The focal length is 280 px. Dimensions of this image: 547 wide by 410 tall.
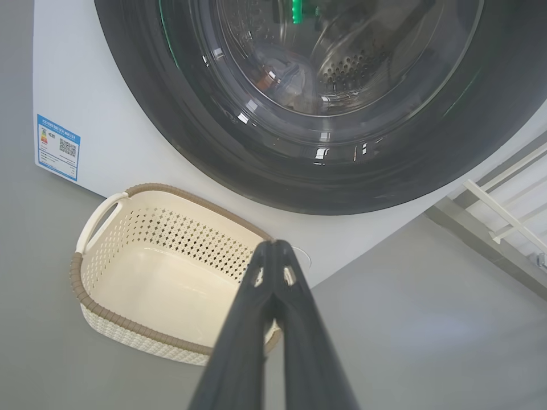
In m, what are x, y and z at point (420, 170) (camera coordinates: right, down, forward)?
(0.188, -0.044, 0.352)

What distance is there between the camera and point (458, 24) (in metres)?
0.27

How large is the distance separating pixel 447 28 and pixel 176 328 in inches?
22.05

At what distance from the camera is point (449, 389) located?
703mm

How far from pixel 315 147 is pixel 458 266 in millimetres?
1169

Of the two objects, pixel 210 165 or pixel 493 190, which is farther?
pixel 493 190

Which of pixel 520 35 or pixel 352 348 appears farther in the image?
pixel 352 348

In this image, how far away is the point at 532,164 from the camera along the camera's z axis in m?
1.29

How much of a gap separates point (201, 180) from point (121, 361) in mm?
291

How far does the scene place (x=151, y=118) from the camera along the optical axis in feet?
1.19

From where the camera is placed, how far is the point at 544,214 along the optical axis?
143.9 cm

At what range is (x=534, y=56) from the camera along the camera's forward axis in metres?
0.25

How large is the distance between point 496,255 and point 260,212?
156.1 centimetres

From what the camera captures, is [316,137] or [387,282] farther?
[387,282]

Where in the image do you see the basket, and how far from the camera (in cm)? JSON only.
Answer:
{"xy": [104, 310], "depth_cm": 31.3}

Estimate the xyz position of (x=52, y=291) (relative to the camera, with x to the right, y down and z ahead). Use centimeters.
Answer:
(-33.0, 12.9, 41.7)

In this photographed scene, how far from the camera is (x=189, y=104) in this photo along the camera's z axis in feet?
1.12

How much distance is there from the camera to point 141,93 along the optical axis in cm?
33.7
